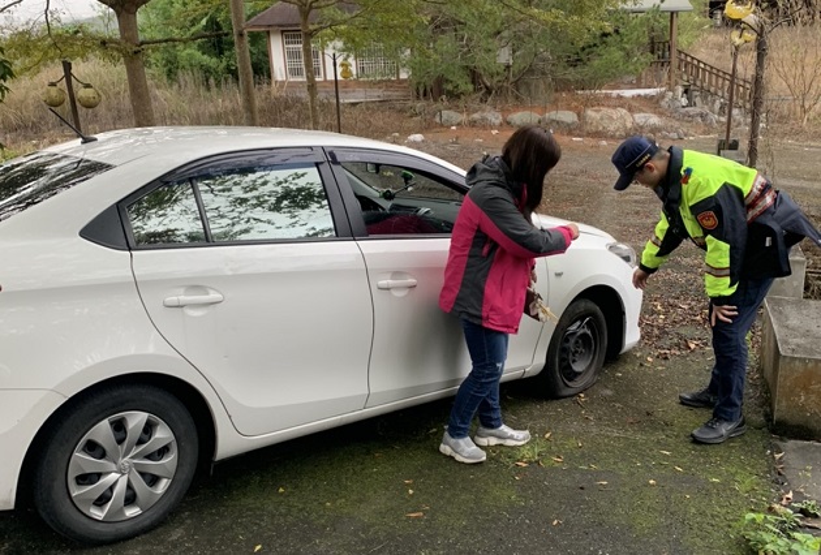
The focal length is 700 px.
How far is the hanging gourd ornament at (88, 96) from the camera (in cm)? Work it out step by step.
Edges: (88, 83), (88, 109)
Real span ≈ 27.2 cm
Span in the image = 109 - 83 = 26 px
Depth = focal length × real span / span in the image = 700 × 27.2 / 26 = 732.3 cm
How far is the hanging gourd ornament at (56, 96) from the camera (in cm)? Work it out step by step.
Edges: (54, 81), (54, 107)
Real span ≈ 27.1 cm
Span in the image = 107 - 81 = 26 px
Depth = focal length × real span / span in the image = 700 × 27.1 / 26 = 729.6 cm
